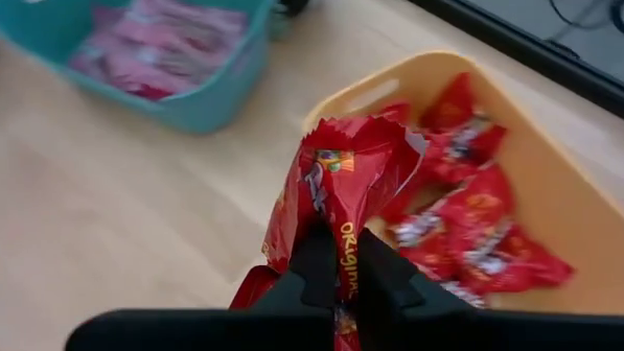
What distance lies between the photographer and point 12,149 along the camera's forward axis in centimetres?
30.1

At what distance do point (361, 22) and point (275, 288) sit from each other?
1.208 feet

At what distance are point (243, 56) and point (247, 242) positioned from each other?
0.489ft

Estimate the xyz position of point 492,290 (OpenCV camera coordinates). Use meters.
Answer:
(0.133, 0.085, 0.246)

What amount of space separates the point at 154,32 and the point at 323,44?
166mm

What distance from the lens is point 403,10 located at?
1.253 feet

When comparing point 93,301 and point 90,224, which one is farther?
point 90,224

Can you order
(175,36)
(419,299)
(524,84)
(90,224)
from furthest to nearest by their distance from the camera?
(524,84)
(175,36)
(90,224)
(419,299)

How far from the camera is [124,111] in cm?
32.0

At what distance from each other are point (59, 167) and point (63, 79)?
98mm

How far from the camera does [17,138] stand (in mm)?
305

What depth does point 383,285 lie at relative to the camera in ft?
0.22

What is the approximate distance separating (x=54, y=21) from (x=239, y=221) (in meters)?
0.26

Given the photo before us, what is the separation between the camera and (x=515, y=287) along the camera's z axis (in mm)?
247

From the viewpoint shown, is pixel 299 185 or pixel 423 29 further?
pixel 423 29

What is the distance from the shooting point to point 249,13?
1.048 ft

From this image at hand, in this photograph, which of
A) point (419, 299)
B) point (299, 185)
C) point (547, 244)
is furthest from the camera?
point (547, 244)

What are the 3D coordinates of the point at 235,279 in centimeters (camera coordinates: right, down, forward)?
(-6.0, 8.2, 26.5)

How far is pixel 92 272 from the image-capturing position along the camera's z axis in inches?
10.35

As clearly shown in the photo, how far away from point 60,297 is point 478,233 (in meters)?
0.32

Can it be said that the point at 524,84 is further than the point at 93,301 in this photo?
Yes

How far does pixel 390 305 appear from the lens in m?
0.06

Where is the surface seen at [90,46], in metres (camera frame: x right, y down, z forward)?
(-0.219, -0.127, 0.331)
